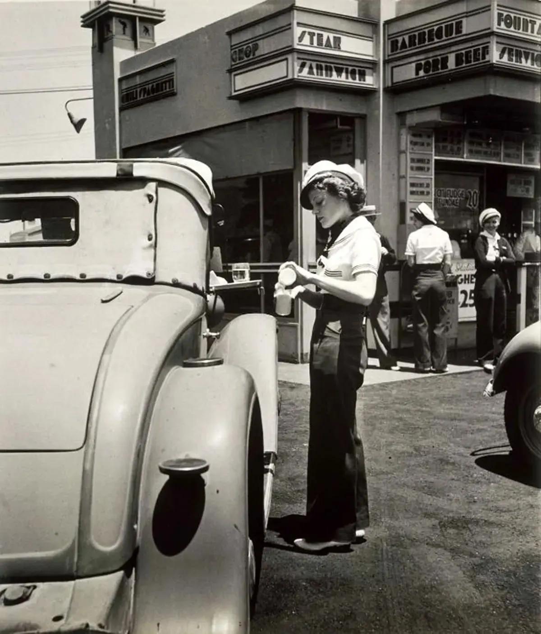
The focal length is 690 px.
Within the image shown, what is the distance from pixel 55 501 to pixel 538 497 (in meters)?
3.10

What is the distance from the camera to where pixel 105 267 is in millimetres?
2957

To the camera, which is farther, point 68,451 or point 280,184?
point 280,184

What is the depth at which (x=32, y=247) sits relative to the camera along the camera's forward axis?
3.01 m

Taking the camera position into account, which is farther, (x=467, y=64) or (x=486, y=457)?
(x=467, y=64)

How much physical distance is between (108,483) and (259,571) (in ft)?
3.75

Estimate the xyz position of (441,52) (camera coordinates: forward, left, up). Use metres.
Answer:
(8.16, -2.02, 3.12)

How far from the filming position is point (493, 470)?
4.58m

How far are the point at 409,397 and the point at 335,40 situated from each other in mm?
4504

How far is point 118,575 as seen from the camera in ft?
6.35

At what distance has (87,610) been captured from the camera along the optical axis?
1816 millimetres

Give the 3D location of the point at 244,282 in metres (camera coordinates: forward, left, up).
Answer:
(4.54, 0.17, 0.23)

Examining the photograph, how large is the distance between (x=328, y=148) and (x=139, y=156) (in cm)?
456

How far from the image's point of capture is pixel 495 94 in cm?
794

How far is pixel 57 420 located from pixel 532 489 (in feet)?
10.4

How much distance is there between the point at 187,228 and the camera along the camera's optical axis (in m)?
3.10

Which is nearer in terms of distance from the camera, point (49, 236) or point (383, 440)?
point (49, 236)

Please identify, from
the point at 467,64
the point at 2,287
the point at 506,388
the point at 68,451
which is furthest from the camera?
the point at 467,64

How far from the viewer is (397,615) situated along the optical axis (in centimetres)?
276

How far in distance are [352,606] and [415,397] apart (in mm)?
4132

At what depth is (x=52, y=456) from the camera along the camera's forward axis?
199cm

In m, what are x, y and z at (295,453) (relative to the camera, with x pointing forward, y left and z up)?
(5.00, -0.18, -0.99)

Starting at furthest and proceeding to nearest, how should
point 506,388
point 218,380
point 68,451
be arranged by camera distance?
point 506,388 → point 218,380 → point 68,451
